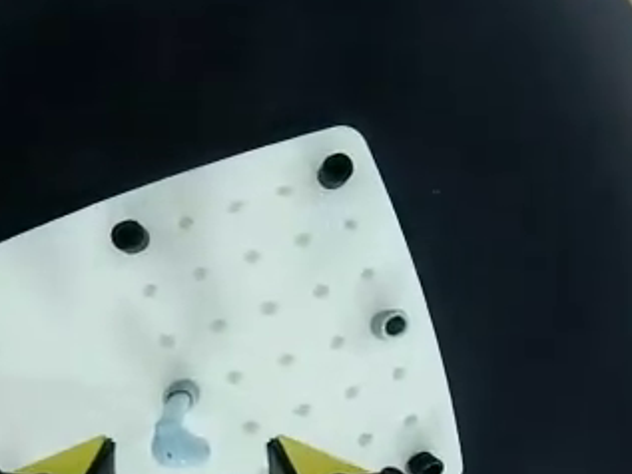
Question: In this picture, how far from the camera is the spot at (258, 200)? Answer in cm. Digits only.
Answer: 15.8

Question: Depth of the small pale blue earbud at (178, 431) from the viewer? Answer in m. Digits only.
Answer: 0.110

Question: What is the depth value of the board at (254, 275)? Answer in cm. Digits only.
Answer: 15.2

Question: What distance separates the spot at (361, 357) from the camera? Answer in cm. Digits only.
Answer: 15.4

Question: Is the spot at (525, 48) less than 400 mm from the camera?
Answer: yes

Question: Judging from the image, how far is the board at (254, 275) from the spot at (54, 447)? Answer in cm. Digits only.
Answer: 10.4

